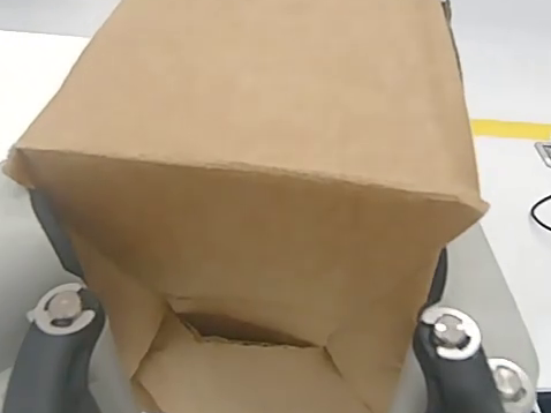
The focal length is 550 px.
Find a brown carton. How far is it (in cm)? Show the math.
Position in the image: (251, 158)
Edge pixels: (11, 156), (472, 223)
Span in the image = √((472 - 11)² + (223 - 156)²) = 466 px
Physical span ≈ 7.6 cm
Distance from the camera = focal length × physical span / span in the image = 550 × 7.6 / 466 = 9.0 cm
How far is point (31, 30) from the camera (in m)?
2.092
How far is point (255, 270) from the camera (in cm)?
9.9
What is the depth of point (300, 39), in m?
0.108
